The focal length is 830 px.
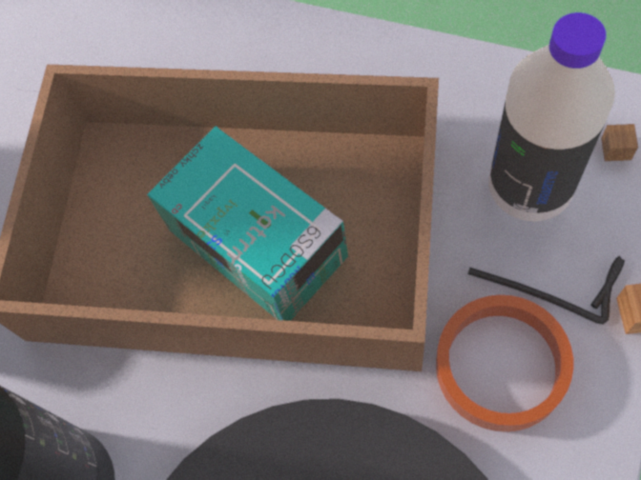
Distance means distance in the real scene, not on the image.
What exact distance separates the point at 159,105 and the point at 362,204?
18.1cm

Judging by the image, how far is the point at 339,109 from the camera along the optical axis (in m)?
0.65

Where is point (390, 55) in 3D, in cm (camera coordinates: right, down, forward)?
(5.9, -15.7, 70.8)

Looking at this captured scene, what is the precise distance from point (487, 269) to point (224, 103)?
0.24m

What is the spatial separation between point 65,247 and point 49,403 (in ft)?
0.41

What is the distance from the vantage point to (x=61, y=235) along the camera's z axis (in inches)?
26.15

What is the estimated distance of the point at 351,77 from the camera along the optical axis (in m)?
0.61

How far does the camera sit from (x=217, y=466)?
569mm

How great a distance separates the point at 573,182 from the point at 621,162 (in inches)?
3.27

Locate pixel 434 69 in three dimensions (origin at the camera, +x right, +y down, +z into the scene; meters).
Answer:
(0.095, -0.143, 0.699)

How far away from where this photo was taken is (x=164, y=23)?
2.437ft

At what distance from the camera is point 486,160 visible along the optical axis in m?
0.66

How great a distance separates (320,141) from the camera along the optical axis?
0.68m

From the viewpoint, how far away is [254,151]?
2.229 ft

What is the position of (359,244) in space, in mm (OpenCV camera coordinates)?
(30, 3, 639)

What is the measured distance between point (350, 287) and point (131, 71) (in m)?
0.23

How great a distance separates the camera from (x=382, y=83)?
0.61 metres
